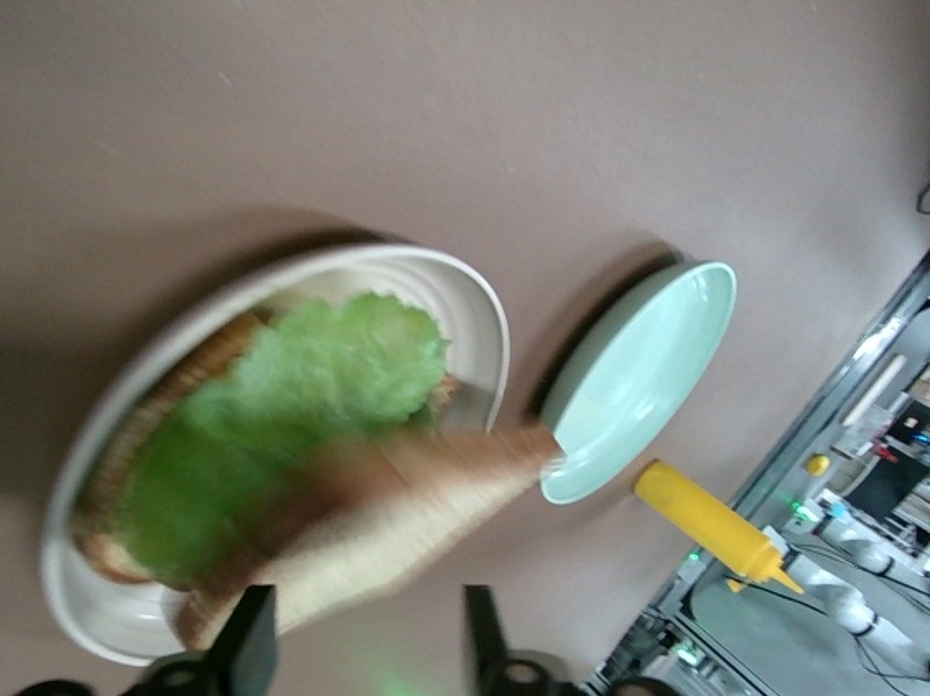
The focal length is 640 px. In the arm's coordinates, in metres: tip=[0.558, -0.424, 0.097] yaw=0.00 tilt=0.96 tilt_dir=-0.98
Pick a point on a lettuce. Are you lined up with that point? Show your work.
Lettuce: at (288, 403)
Going straight down, the gripper lands at: (306, 541)
Gap right in the image: about 0.017 m (as if seen from straight overhead; perspective puts the point's pixel left of the landing spot)
Gap up in the image: about 0.020 m
Image right, in the arm's axes = (cos(yaw), sin(yaw)) = (cos(0.00), sin(0.00)) = (1.000, 0.000)
Image up, in the arm's axes = (-sin(yaw), cos(yaw)) = (0.000, 1.000)
Move = gap right * image right + gap up * image up = 0.017 * (1.000, 0.000) + 0.020 * (0.000, 1.000) = (0.017, 0.020) m
Target = tip + move = (0.558, -0.424) + (0.017, 0.020) = (0.575, -0.404) m
Distance to move = sqrt(0.017^2 + 0.020^2) = 0.026 m
Lined up (within 0.02 m)? 0.026 >= 0.02, so no
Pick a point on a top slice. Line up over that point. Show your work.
Top slice: at (404, 519)
Going straight down, the gripper lands at: (306, 541)
Gap right in the image: about 0.027 m
Gap up in the image: about -0.003 m
Image right, in the arm's axes = (cos(yaw), sin(yaw)) = (cos(0.00), sin(0.00)) = (1.000, 0.000)
Image up, in the arm's axes = (-sin(yaw), cos(yaw)) = (0.000, 1.000)
Move = gap right * image right + gap up * image up = 0.027 * (1.000, 0.000) + (-0.003) * (0.000, 1.000) = (0.027, -0.003) m
Target = tip + move = (0.558, -0.424) + (0.027, -0.003) = (0.585, -0.427) m
Distance to move = sqrt(0.027^2 + (-0.003)^2) = 0.027 m
Lined up before the move (within 0.02 m)? 0.027 >= 0.02, so no
